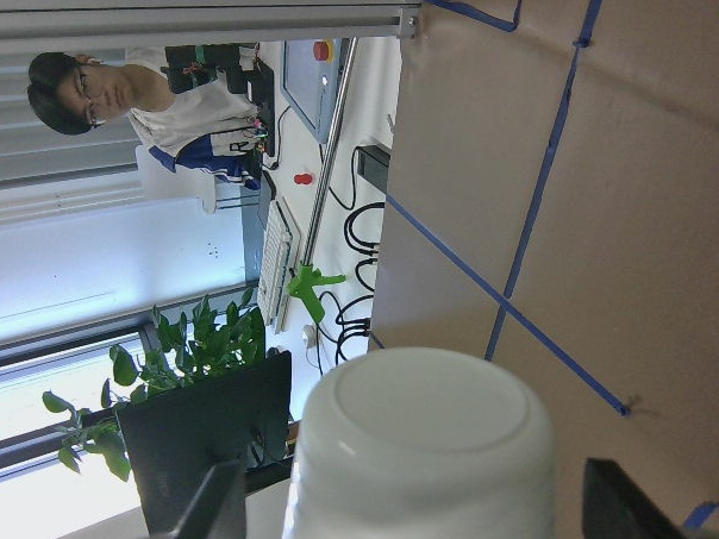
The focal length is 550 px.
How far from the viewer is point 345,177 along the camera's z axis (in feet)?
3.149

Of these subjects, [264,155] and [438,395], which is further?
[264,155]

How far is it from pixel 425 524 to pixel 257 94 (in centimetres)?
120.1

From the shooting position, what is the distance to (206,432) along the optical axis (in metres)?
1.043

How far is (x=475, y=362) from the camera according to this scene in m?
0.127

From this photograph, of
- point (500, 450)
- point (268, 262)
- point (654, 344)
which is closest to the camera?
point (500, 450)

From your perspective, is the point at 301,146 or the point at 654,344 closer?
the point at 654,344

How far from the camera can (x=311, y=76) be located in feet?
3.125

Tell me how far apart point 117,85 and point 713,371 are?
1.411 meters

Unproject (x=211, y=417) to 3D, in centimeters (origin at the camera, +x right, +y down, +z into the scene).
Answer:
(-27.3, 27.3, 102.4)

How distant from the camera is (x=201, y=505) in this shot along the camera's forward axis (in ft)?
0.405

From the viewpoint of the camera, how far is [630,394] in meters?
0.450

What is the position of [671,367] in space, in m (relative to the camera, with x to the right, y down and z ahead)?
(0.235, 0.073, 0.410)

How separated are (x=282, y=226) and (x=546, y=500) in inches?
45.91

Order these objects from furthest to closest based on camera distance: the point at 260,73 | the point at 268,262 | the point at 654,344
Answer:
1. the point at 268,262
2. the point at 260,73
3. the point at 654,344

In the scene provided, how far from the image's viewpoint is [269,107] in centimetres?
122.7

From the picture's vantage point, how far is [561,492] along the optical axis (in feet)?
1.816

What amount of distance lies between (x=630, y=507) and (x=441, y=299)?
0.552 meters

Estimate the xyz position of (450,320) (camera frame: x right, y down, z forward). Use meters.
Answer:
(0.109, 0.061, 0.660)

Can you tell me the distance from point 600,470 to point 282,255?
46.39 inches

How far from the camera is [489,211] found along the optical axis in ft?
1.816

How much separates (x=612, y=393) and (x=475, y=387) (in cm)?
40.1

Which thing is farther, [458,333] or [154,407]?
[154,407]
